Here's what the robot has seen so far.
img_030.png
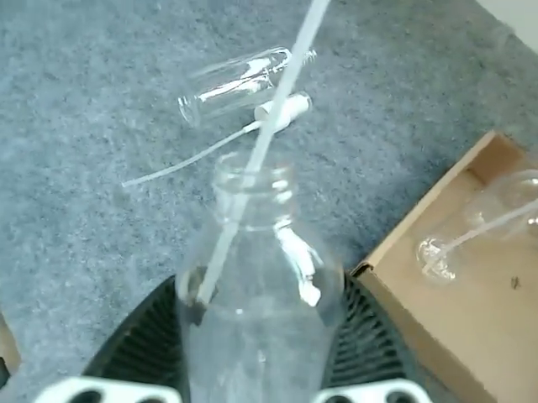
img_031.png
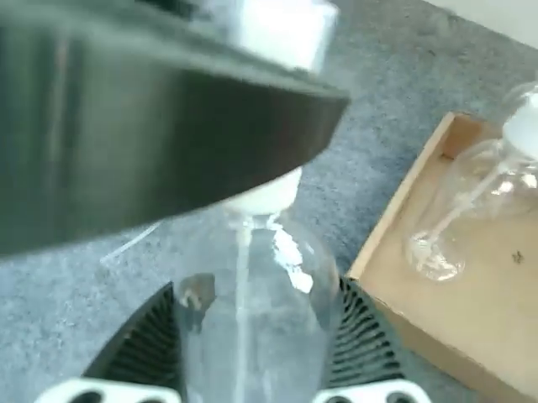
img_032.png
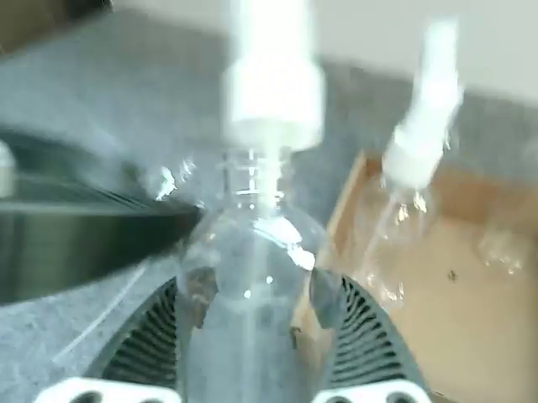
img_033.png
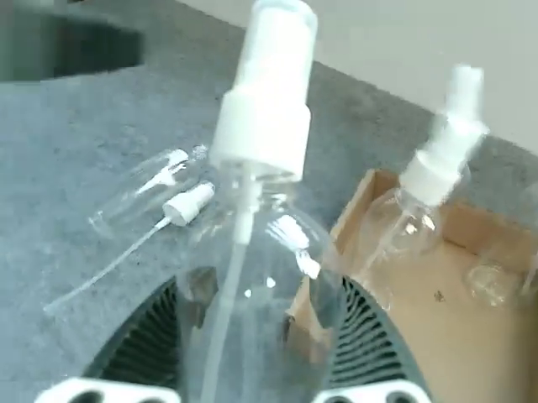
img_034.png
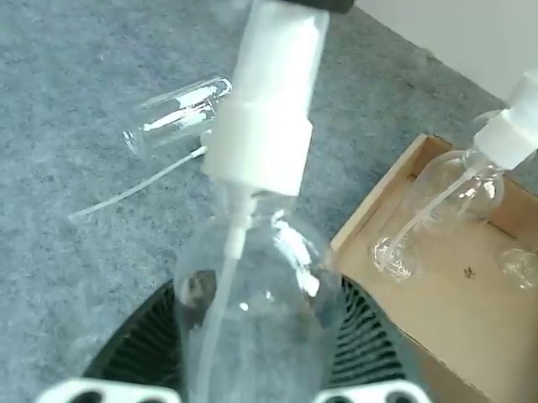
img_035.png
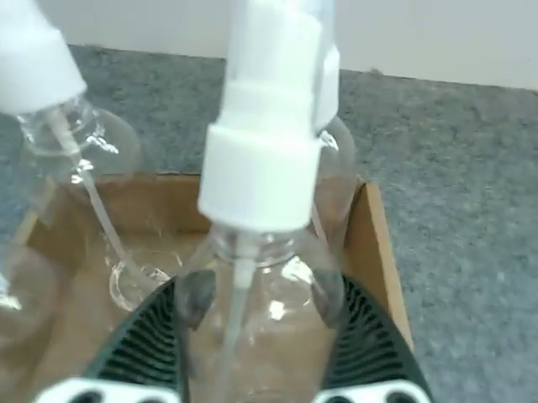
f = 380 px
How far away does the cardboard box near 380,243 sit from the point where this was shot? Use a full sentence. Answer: Looking through the camera, the cardboard box near 380,243 is about 0.157 m away.
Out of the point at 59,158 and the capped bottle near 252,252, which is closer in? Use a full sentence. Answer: Measured from the camera, the closer of the point at 59,158 and the capped bottle near 252,252 is the capped bottle near 252,252.
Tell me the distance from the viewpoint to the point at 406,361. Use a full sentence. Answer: Looking through the camera, the point at 406,361 is about 0.079 m away.
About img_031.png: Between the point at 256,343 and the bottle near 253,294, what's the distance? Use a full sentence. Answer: From the point at 256,343 to the bottle near 253,294 it is 0.013 m.
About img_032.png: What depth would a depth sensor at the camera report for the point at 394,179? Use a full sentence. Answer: From the lens, the point at 394,179 is about 0.173 m away.
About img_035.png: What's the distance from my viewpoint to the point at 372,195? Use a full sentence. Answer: The point at 372,195 lies at roughly 0.175 m from the camera.
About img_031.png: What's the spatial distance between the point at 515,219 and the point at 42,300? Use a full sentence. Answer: Between the point at 515,219 and the point at 42,300, the distance is 0.331 m.
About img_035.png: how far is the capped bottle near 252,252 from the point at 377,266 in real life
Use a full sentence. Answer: Taking depth into account, the point at 377,266 and the capped bottle near 252,252 are 0.091 m apart.
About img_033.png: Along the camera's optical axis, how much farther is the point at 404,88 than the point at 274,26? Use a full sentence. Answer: The offset in depth of the point at 404,88 relative to the point at 274,26 is 0.372 m.
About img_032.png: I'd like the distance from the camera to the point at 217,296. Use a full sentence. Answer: From where the picture was taken, the point at 217,296 is about 0.090 m away.
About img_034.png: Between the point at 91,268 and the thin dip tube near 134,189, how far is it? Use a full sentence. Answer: As the crow flies, the thin dip tube near 134,189 to the point at 91,268 is 0.064 m.
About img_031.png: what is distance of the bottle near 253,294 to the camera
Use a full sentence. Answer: The estimated depth of the bottle near 253,294 from the camera is 0.098 m.
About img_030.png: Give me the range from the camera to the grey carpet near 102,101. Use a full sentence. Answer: The estimated depth of the grey carpet near 102,101 from the camera is 0.270 m.
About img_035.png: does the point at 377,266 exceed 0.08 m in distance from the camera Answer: Yes
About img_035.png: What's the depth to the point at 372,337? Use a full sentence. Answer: The camera sees the point at 372,337 at a depth of 0.087 m.
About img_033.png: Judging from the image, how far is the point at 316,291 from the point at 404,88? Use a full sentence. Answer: The Euclidean distance from the point at 316,291 to the point at 404,88 measures 0.417 m.
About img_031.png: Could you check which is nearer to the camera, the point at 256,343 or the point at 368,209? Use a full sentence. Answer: Between the point at 256,343 and the point at 368,209, the one that comes first in depth is the point at 256,343.
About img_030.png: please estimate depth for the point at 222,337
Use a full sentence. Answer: Seen from the camera, the point at 222,337 lies at a depth of 0.097 m.
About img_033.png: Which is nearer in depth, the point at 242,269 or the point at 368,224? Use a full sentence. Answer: Weighing the point at 242,269 against the point at 368,224 for camera distance, the nearer is the point at 242,269.
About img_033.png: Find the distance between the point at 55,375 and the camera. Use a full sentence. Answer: From the look of it, the point at 55,375 is 0.217 m from the camera.
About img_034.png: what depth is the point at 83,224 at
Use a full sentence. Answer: The point at 83,224 lies at roughly 0.246 m from the camera.
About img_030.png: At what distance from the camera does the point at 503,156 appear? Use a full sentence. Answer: Measured from the camera, the point at 503,156 is 0.272 m away.
